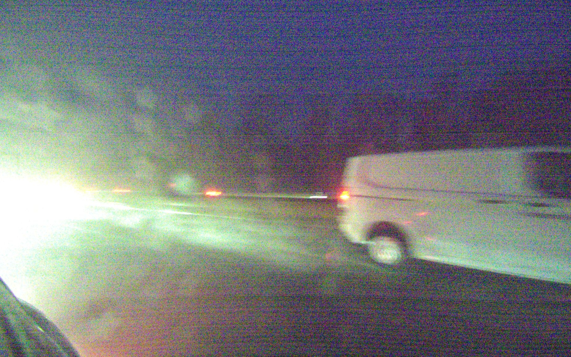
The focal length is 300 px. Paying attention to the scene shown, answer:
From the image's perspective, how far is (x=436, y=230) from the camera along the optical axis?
4.42 m

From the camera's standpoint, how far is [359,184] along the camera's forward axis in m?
5.31

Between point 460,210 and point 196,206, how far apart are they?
12.0 m

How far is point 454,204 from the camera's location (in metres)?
4.31

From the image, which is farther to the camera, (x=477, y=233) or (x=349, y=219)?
(x=349, y=219)

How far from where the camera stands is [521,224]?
3.92m

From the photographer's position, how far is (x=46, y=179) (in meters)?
3.32

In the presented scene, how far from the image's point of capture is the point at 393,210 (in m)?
4.84

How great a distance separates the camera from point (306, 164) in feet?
20.1

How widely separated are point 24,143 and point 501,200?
20.5 ft

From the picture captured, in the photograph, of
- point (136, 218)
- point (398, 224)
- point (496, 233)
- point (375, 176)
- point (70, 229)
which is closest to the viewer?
point (496, 233)

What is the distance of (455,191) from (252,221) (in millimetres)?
8133

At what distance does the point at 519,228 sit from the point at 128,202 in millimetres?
19633

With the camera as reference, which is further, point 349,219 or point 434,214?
point 349,219

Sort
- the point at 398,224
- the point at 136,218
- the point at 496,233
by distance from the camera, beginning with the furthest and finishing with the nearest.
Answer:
1. the point at 136,218
2. the point at 398,224
3. the point at 496,233

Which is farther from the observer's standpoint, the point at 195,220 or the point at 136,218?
the point at 136,218

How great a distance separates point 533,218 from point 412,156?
171 centimetres

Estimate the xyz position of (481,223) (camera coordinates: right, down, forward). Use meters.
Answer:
(2.76, 0.61, 4.07)

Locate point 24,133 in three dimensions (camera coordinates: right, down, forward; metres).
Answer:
(-3.19, -0.54, 3.69)

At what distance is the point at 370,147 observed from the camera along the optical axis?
5.18 meters

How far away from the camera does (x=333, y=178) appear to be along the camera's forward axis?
18.6 ft

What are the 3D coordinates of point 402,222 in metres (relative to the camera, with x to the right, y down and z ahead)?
(1.95, 0.70, 4.74)

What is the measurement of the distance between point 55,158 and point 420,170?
201 inches
